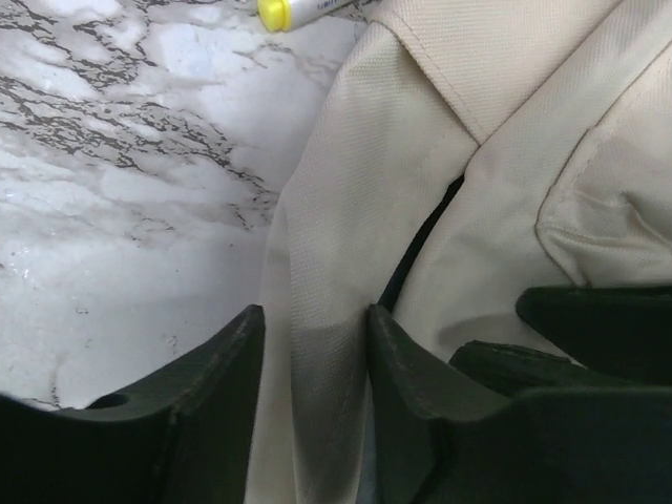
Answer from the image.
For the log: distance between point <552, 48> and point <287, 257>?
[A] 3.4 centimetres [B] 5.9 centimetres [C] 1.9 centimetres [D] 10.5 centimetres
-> D
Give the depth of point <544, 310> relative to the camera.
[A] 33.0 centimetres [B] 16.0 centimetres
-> B
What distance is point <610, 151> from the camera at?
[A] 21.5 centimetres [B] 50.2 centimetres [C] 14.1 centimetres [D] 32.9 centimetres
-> C
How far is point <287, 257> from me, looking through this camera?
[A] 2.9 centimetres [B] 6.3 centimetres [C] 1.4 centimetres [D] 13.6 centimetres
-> D
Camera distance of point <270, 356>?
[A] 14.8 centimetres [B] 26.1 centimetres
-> A
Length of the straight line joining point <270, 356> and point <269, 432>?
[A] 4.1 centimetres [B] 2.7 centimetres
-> B
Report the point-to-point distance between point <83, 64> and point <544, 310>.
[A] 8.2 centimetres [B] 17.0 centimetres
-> B
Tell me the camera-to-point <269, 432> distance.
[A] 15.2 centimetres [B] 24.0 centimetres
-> A
